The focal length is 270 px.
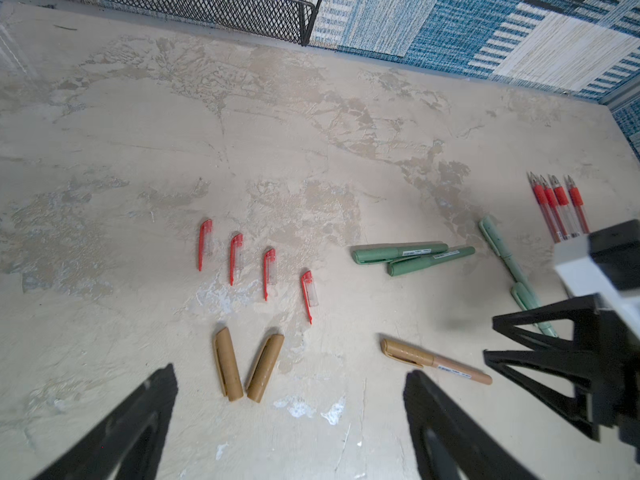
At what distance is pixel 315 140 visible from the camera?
14.44 inches

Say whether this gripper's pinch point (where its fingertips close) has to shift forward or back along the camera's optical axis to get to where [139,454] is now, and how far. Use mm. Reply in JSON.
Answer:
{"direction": "back", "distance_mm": 25}

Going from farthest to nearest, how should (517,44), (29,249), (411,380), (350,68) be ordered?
(517,44), (350,68), (29,249), (411,380)

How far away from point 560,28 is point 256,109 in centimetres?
57.4

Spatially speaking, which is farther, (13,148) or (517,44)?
(517,44)

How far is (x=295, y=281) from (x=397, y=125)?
29.1cm

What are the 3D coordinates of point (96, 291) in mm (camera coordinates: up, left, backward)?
(-44, 205, -225)

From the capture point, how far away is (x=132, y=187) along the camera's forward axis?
0.263 meters

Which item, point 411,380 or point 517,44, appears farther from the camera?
point 517,44

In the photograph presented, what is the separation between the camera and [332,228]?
0.331m

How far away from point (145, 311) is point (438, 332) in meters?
0.318

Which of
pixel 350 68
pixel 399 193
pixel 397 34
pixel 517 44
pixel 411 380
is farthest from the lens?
pixel 517 44

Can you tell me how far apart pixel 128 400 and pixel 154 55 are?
40.5 cm

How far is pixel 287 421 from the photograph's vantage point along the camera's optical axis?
251 millimetres

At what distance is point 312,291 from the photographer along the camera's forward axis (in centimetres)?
29.4

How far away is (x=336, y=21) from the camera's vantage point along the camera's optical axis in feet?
1.409

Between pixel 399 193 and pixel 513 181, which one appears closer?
pixel 399 193

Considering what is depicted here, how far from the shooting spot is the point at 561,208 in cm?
49.3

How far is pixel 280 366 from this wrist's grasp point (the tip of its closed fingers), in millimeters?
183

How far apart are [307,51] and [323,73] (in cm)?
4.5

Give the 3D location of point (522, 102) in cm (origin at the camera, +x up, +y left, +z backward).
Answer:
(25.4, -39.4, -57.1)

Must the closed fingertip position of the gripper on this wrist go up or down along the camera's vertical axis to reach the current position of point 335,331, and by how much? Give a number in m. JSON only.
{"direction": "down", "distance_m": 0.042}

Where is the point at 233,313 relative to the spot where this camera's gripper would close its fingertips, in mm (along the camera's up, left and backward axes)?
(-20, 76, -167)

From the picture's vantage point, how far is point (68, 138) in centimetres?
25.5

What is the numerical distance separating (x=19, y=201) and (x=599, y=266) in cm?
47.1

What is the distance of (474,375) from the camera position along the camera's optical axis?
32.5cm

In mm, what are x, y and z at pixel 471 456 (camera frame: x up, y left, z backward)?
(-50, -37, -73)
